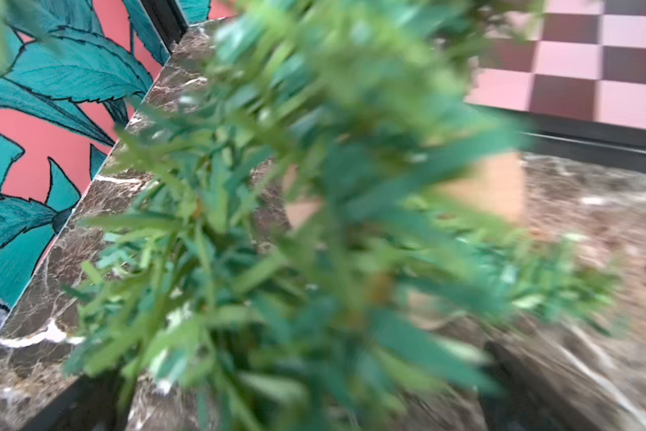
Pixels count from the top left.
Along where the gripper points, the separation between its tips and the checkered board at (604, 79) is 12.8cm.
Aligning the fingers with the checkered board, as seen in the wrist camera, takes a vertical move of 4.1cm up.
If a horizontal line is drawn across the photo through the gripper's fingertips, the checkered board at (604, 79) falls above it.
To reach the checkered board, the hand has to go right.
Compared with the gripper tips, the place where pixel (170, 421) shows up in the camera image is lower.
